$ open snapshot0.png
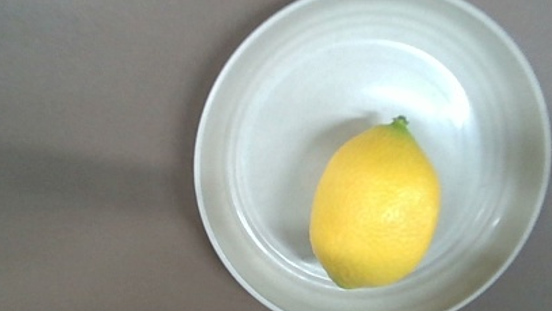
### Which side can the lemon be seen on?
Right

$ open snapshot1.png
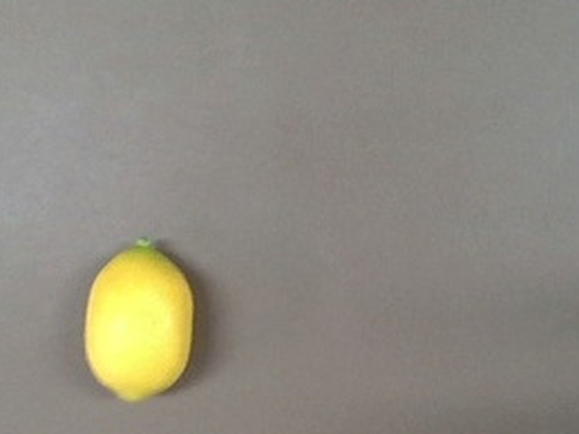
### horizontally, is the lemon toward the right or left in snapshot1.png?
Left

